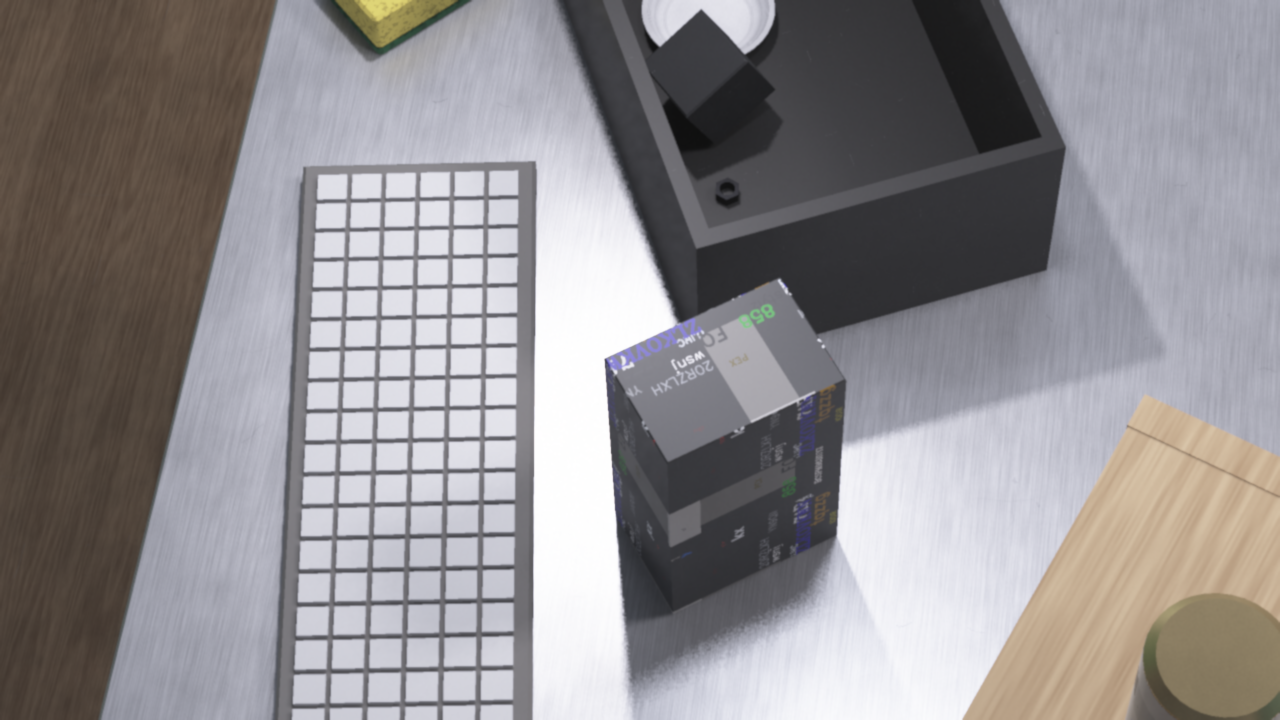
(1) The keyboard near (412,446) and the nut near (727,185): distance, in m? Answer in a sentence.
Solution: Measured in 3D, the distance from the keyboard near (412,446) to the nut near (727,185) is 0.24 meters.
(2) In this picture, how far from the camera is the keyboard near (412,446), in m? Answer in a sentence.
Solution: The keyboard near (412,446) sits 1.70 meters from the camera.
(3) Are the camera and the block near (708,77) more than 3.2 meters apart? True or false?
Solution: False.
(4) How far is pixel (1201,341) from where the picture was taken, in m? Answer in a sentence.
Solution: From the lens, pixel (1201,341) is about 1.74 meters away.
(5) What's the depth to pixel (493,265), in m? Answer in a sentence.
Solution: The camera's distance to pixel (493,265) comes out to 1.75 meters.
(6) Compute the depth of the nut near (727,185) in camera coordinates. In m, please. Answer in a sentence.
Solution: The estimated depth of the nut near (727,185) from the camera is 1.79 meters.
(7) Checking: how far is the block near (708,77) from the box near (725,443), in m? Answer in a sentence.
Solution: Between the block near (708,77) and the box near (725,443), the distance is 0.30 meters.
(8) Is the camera closer to the box near (725,443) than to pixel (66,311)? True or false?
Solution: True.
